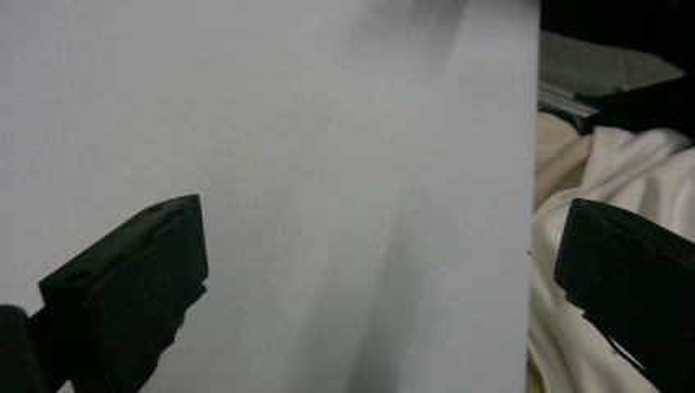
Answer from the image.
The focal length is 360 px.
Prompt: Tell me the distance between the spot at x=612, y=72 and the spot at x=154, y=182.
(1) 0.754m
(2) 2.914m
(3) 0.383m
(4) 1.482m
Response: (4) 1.482m

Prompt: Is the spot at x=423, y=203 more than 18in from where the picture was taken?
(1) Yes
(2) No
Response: (2) No

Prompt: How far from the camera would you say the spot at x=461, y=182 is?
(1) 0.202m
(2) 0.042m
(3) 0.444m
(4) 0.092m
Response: (1) 0.202m

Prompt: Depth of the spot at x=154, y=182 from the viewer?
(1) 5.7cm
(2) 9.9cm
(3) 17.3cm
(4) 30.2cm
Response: (3) 17.3cm

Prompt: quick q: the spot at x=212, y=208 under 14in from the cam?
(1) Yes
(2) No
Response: (1) Yes

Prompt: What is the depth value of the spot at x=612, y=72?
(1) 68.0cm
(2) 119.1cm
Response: (2) 119.1cm

